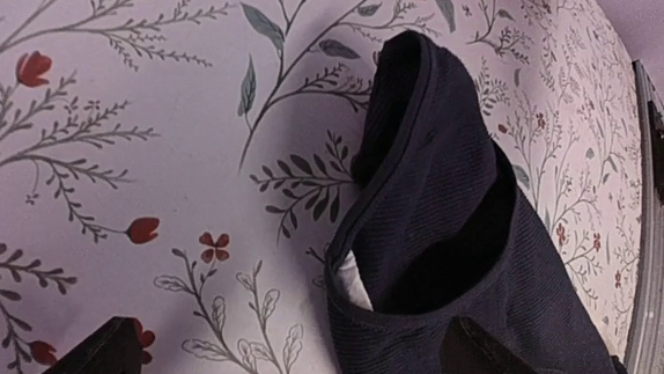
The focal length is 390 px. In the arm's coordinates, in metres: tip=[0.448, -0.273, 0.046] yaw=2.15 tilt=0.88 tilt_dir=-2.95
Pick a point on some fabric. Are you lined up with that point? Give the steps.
Fabric: at (444, 235)
Where the gripper would land if lowered vertically: (241, 325)
Gap right in the image ≈ 0.085 m
Gap up in the image ≈ 0.034 m
Image right, in the arm's axes = (cos(yaw), sin(yaw)) = (cos(2.15), sin(2.15)) = (-0.547, 0.837)
Image up, in the arm's axes = (-sin(yaw), cos(yaw)) = (-0.837, -0.547)
Move = gap right * image right + gap up * image up = 0.085 * (-0.547, 0.837) + 0.034 * (-0.837, -0.547) = (-0.075, 0.053) m
Target = tip + move = (0.448, -0.273) + (-0.075, 0.053) = (0.373, -0.220) m
Distance to move = sqrt((-0.075)^2 + 0.053^2) = 0.092 m
Lined up (within 0.02 m)? 0.092 >= 0.02, so no
